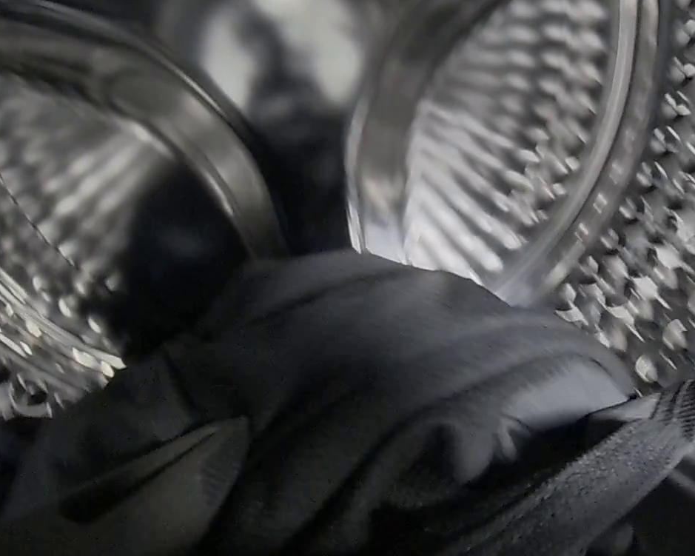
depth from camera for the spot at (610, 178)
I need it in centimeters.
about 24.6cm
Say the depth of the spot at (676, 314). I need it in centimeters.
about 19.0cm
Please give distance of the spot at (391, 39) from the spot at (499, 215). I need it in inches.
about 6.8in
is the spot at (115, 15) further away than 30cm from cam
no
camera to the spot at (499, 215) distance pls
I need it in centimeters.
about 28.1cm
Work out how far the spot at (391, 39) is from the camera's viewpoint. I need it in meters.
about 0.154m
